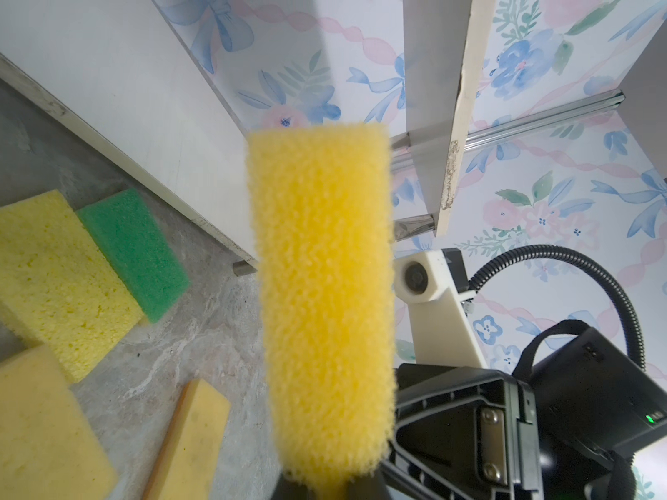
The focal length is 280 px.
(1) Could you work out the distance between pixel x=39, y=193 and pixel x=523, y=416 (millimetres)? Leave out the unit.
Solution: 360
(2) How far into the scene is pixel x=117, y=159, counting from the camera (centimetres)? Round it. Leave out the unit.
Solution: 23
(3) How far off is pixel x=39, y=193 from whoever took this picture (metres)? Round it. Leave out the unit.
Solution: 0.22
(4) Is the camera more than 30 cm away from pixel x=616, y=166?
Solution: Yes
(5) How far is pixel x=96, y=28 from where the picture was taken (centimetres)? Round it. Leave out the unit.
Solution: 23
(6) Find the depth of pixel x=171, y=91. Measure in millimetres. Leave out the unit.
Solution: 308
